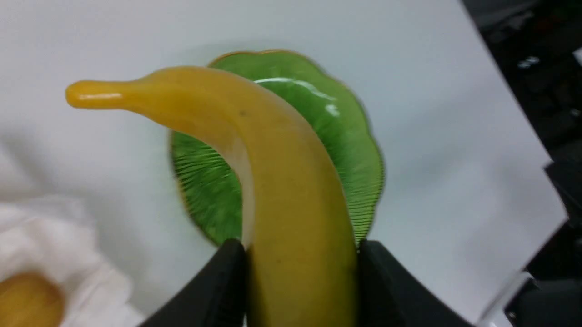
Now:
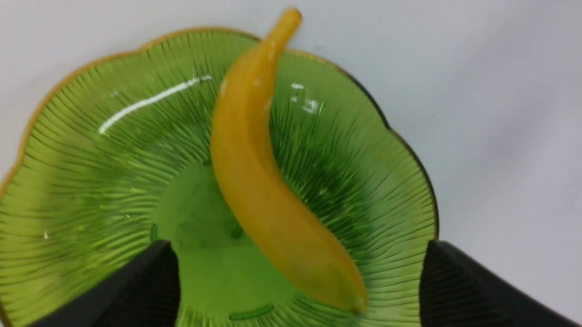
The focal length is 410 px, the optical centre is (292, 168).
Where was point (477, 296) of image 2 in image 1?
on the gripper
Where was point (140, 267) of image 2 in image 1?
on the gripper
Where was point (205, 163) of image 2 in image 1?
hidden
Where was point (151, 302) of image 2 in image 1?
on the gripper
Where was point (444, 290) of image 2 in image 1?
on the gripper
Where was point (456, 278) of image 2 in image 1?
on the gripper
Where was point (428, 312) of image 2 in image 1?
on the gripper
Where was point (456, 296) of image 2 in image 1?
on the gripper
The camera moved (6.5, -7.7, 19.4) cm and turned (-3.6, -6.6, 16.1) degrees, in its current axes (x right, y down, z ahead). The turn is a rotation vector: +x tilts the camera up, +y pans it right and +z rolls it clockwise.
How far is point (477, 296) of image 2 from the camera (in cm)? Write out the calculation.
In image 1: it moves with the camera, so can't triangulate
Depth by eye ≈ 8.8 cm
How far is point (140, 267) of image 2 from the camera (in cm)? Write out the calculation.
In image 1: it moves with the camera, so can't triangulate
Depth by eye ≈ 9.7 cm
